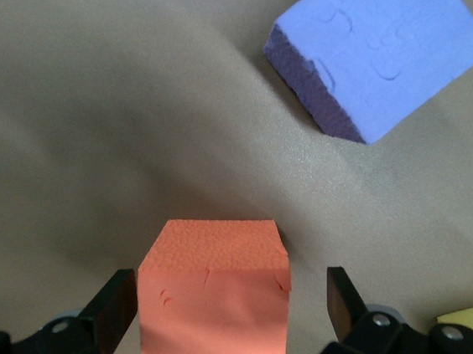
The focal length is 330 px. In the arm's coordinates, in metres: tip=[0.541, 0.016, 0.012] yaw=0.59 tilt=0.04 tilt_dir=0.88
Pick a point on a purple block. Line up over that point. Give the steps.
Purple block: at (387, 32)
Where the gripper would land: (232, 272)
Error right in the image ≈ 0.058 m
Error up in the image ≈ 0.107 m
Image right, in the arm's axes = (cos(yaw), sin(yaw)) = (cos(0.59), sin(0.59)) = (0.831, 0.556)
Image up, in the arm's axes = (-sin(yaw), cos(yaw)) = (-0.556, 0.831)
Move = error right × image right + error up × image up = 0.058 × (0.831, 0.556) + 0.107 × (-0.556, 0.831) = (-0.011, 0.121) m
New position = tip + move = (0.541, 0.016) + (-0.011, 0.121) = (0.530, 0.137) m
Distance to move = √((-0.011)² + 0.121²) = 0.121 m
Lined up to begin with (within 0.02 m)? 0.121 ≥ 0.02, so no
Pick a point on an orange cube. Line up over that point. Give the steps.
Orange cube: at (215, 276)
Where the gripper would land: (232, 272)
Error right in the image ≈ -0.005 m
Error up in the image ≈ 0.019 m
Image right, in the arm's axes = (cos(yaw), sin(yaw)) = (cos(0.59), sin(0.59)) = (0.831, 0.556)
Image up, in the arm's axes = (-sin(yaw), cos(yaw)) = (-0.556, 0.831)
Move = error right × image right + error up × image up = -0.005 × (0.831, 0.556) + 0.019 × (-0.556, 0.831) = (-0.015, 0.013) m
New position = tip + move = (0.541, 0.016) + (-0.015, 0.013) = (0.526, 0.029) m
Distance to move = √((-0.015)² + 0.013²) = 0.01985 m
Lined up to begin with (within 0.02 m)? 0.01985 < 0.02, so yes
